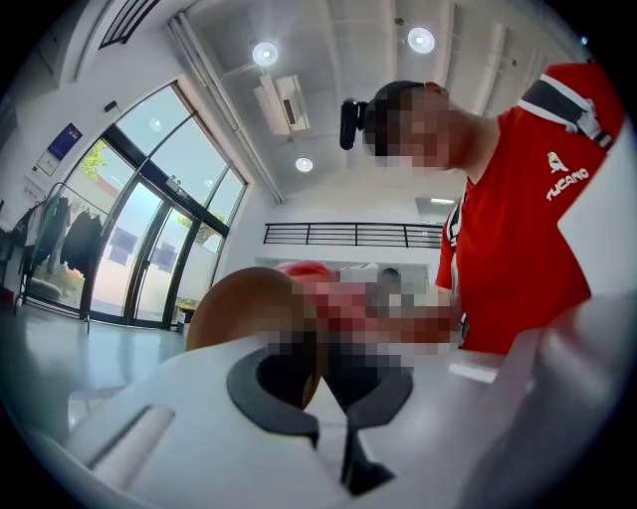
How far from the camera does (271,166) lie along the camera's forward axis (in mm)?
4731

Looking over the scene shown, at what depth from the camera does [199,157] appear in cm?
255.0

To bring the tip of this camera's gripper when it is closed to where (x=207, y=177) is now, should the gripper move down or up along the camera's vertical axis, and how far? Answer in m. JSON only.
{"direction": "up", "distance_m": 1.777}

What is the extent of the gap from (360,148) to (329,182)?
1.582m

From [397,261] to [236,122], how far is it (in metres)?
5.309

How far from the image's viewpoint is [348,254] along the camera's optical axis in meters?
4.054

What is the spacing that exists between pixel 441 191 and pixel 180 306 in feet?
27.231

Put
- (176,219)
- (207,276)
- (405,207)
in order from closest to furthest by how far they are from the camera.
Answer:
(176,219) < (207,276) < (405,207)

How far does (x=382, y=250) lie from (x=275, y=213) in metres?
3.711

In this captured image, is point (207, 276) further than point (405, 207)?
No

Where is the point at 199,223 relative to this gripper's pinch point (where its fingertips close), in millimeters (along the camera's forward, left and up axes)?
(2647, 2457, 651)

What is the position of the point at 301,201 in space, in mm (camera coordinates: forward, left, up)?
(5106, 440, 1743)

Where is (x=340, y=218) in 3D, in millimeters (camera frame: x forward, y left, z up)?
(4569, -846, 1021)

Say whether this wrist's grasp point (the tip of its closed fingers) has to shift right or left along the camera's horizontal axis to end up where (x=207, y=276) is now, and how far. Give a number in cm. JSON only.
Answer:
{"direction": "left", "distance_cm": 252.3}

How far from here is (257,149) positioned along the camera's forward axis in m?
3.835

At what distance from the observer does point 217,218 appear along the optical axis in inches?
127.79

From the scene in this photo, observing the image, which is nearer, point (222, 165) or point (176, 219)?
point (176, 219)

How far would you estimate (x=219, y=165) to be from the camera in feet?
10.421

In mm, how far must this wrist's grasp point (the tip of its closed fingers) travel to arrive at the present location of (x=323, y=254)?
4083

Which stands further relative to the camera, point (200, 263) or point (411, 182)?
point (411, 182)

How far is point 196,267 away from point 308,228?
3.206 metres

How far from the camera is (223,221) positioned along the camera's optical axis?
3565 mm

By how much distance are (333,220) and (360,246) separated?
1.185 metres

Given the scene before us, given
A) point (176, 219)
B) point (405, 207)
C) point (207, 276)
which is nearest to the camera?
point (176, 219)

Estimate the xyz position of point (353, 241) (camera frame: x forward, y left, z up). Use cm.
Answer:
(425.7, -116.1, 28.6)

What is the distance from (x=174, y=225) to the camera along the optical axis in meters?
2.237

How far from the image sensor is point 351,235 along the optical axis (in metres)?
4.340
